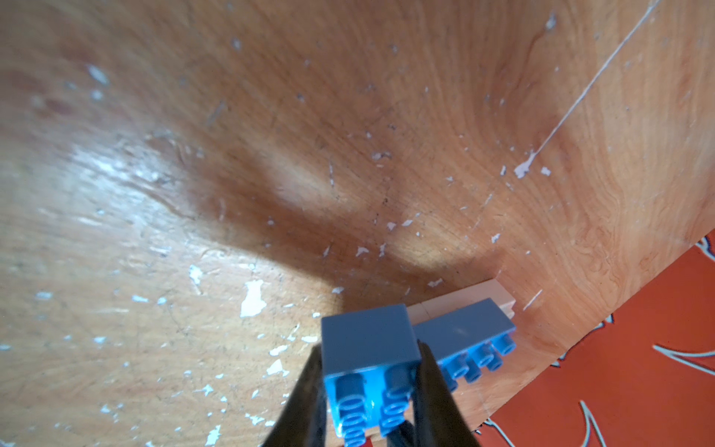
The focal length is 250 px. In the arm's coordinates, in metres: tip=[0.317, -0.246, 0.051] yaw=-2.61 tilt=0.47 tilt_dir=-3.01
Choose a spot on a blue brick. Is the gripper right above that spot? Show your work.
Blue brick: pixel (371, 351)
Going straight down, the gripper lands at: (361, 358)
Error right in the picture ~ 0.001 m
Error up in the picture ~ 0.015 m
Picture right, in the arm's axes = (cos(yaw), sin(yaw)) = (cos(-2.61), sin(-2.61)) = (-0.862, -0.507)
Picture up, in the arm's axes = (-sin(yaw), cos(yaw)) = (0.507, -0.862)
Move = error right * picture right + error up * picture up = 0.001 * (-0.862, -0.507) + 0.015 * (0.507, -0.862) = (0.007, -0.013) m
New position = tip + move = (0.317, -0.246) + (0.007, -0.013) = (0.324, -0.259) m
Length of the move = sqrt(0.007**2 + (-0.013)**2) = 0.015 m
Lined up (within 0.02 m)? 0.015 < 0.02, so yes
